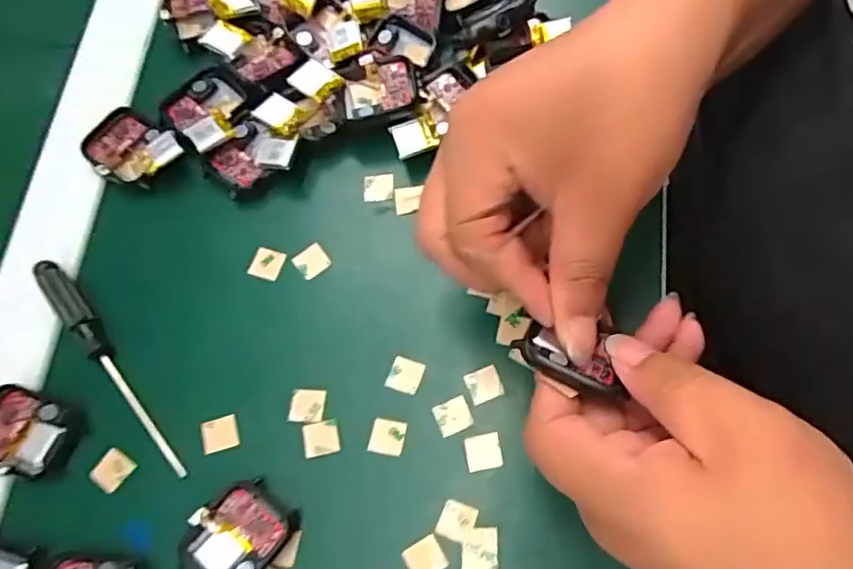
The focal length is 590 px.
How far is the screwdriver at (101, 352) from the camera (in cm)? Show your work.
Opposite edges: (42, 261), (180, 478)
True span across the view ≈ 12.3 cm
Apparent span = √((180 − 42)² + (478 − 261)²) = 257 px
Depth = focal length × true span ÷ apparent span = 590 × 12.3 ÷ 257 = 28.2 cm
